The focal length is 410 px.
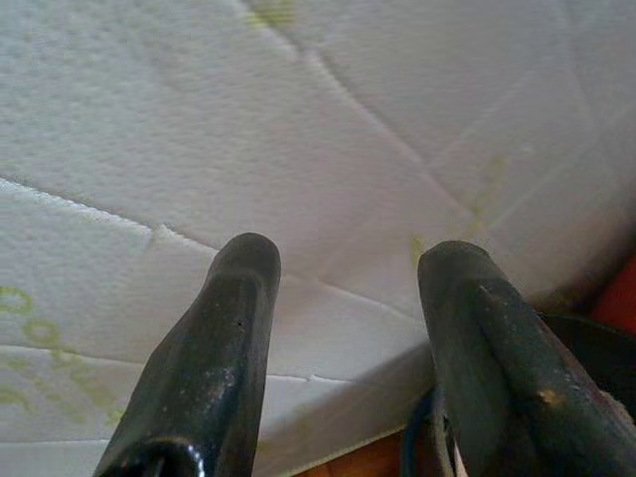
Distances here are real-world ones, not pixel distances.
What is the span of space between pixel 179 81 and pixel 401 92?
0.119m

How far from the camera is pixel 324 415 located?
47.9cm

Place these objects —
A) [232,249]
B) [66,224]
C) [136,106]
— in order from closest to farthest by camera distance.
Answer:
[232,249] < [136,106] < [66,224]

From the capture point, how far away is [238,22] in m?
0.169

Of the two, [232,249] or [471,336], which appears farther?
[232,249]

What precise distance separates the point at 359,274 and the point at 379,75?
0.160 m

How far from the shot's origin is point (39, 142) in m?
0.171

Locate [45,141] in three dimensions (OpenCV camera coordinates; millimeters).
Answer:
(-119, -42, 172)

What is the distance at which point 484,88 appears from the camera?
0.795ft

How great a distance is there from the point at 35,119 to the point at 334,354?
310mm

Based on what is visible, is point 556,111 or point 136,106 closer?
point 136,106

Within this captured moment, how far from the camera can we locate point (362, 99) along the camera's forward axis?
21.8 cm

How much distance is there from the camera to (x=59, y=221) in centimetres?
19.9

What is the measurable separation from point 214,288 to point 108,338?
0.237 m

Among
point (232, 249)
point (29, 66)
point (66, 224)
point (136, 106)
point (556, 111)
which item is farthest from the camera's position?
point (556, 111)

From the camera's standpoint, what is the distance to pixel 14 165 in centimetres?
17.4

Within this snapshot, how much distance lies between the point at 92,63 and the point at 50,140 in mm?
41

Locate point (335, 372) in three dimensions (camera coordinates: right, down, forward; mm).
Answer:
(16, 139, 418)

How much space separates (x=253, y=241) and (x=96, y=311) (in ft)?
0.659

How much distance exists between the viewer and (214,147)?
0.204 meters

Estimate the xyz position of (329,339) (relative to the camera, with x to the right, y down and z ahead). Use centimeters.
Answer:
(0.9, 9.3, 37.2)

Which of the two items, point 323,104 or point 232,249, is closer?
point 232,249

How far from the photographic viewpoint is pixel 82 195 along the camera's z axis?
7.64 inches
